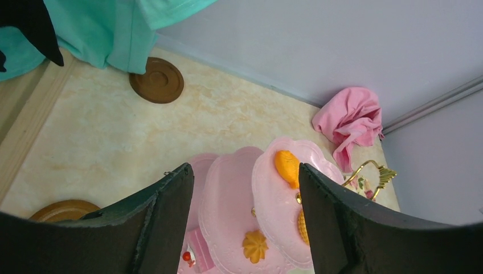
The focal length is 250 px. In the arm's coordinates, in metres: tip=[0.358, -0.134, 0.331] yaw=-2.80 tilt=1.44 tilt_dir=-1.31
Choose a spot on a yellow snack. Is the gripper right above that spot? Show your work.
Yellow snack: pixel (287, 162)
Where the gripper would land: (149, 241)
Offset right in the image ≈ 0.105 m
Offset up in the image ≈ 0.065 m
Image right, in the arm's axes = (cos(yaw), sin(yaw)) = (cos(-2.80), sin(-2.80)) = (-0.942, -0.335)
Image up, in the arm's axes = (-sin(yaw), cos(yaw)) = (0.335, -0.942)
Move = offset right × image right + offset up × image up = 0.105 × (-0.942, -0.335) + 0.065 × (0.335, -0.942) = (-0.077, -0.096) m
Goal = tip + move = (0.358, -0.134) + (-0.077, -0.096) = (0.281, -0.230) m
Distance to move = √((-0.077)² + (-0.096)²) = 0.123 m
Lined up (within 0.02 m)? 0.123 ≥ 0.02, so no
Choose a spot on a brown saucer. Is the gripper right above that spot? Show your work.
Brown saucer: pixel (158, 85)
Where the gripper would land: (149, 241)
Offset right in the image ≈ -0.042 m, after correcting for the viewing angle (in raw pixels, the point is right of the landing spot)
Offset up in the image ≈ 0.295 m
Image right, in the arm's axes = (cos(yaw), sin(yaw)) = (cos(-2.80), sin(-2.80)) = (-0.942, -0.335)
Image up, in the arm's axes = (-sin(yaw), cos(yaw)) = (0.335, -0.942)
Move = offset right × image right + offset up × image up = -0.042 × (-0.942, -0.335) + 0.295 × (0.335, -0.942) = (0.138, -0.264) m
Goal = tip + move = (0.358, -0.134) + (0.138, -0.264) = (0.496, -0.398) m
Distance to move = √(0.138² + (-0.264)²) = 0.298 m
Lined up (within 0.02 m)? 0.298 ≥ 0.02, so no
